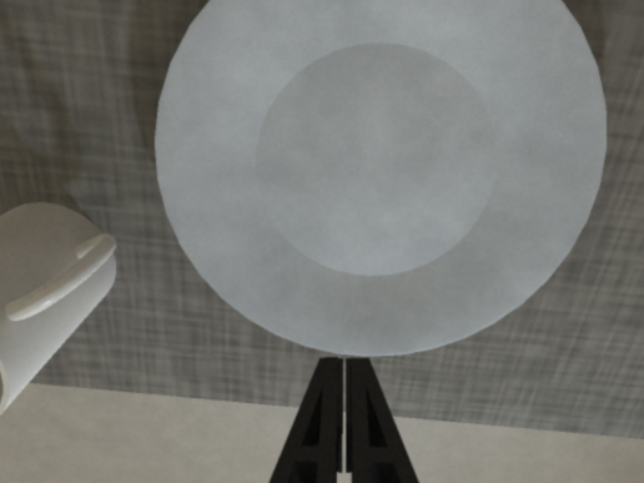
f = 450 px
Give the depth of the spot at pixel 161,479 relative to the camera.
=> 139.9 cm
Measure how far the plate @ 381,139 and the spot at pixel 161,479 are from each other.
=> 146.4 cm
depth from camera for the plate @ 381,139
=> 27.2 cm
Along the viewing direction, how far away is the spot at pixel 44,311?
=> 25.1 cm
What is the depth value of the spot at pixel 619,34?
=> 24.3 cm
Depth to the spot at pixel 484,437, please.
=> 126.2 cm
